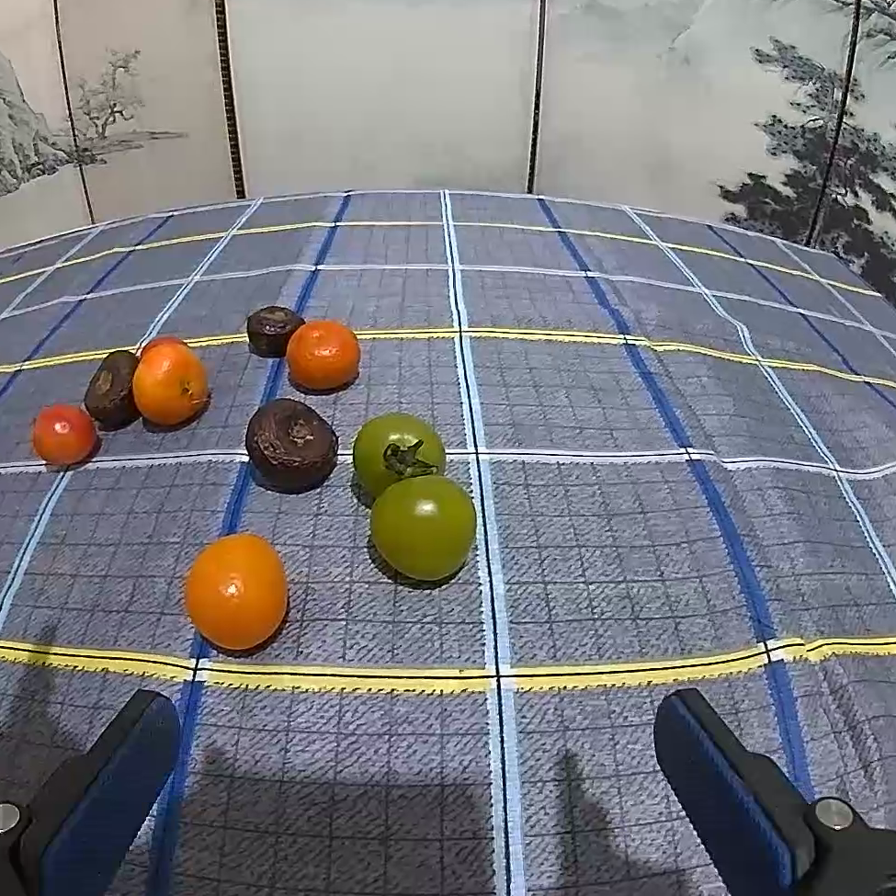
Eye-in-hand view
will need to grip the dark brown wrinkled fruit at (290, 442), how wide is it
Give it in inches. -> 1.5 in
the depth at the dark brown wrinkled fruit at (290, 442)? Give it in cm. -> 22.9 cm
